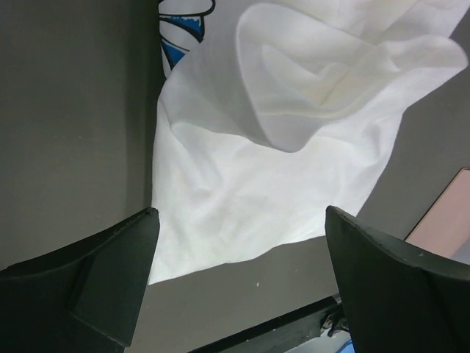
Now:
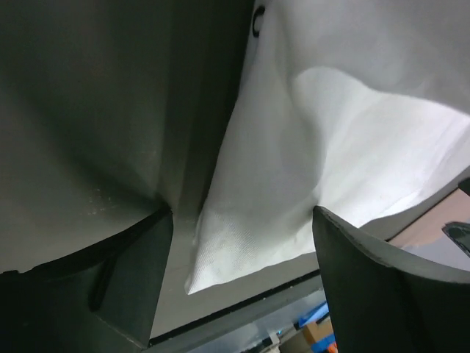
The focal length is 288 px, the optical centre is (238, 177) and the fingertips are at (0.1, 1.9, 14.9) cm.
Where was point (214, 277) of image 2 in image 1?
[166, 269]
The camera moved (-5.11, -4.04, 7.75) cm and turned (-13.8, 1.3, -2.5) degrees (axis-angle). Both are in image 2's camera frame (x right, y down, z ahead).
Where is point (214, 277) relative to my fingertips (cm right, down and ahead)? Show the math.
Match in image 1: (166, 269)
Lens distortion: small
With the camera's turn undone = (166, 269) rotated by (13.8, -1.3, 2.5) degrees = (160, 194)
Disparity in y = 194 - 277 = -83 px
Pixels from centre = 194 - 177 = 17 px
Depth = (focal length * move down - pixels from centre * move ahead) / disparity = (288 * (-4.04) - 17 * 7.75) / (-83) = (-1163.52 - 131.75) / (-83) = -1295.27 / (-83) = 15.6 cm
Right of the camera = (x - centre x) * depth / focal length = (214 - 238) * 15.6 / 288 = -1.3 cm
Down from the camera = (y - centre y) * depth / focal length = (277 - 177) * 15.6 / 288 = 5.4 cm
Offset = (right, down, depth) - fingertips = (-1.3, 5.4, 15.6) - (0.1, 1.9, 14.9) = (-1.4, 3.5, 0.7) cm
Between the fingers? no
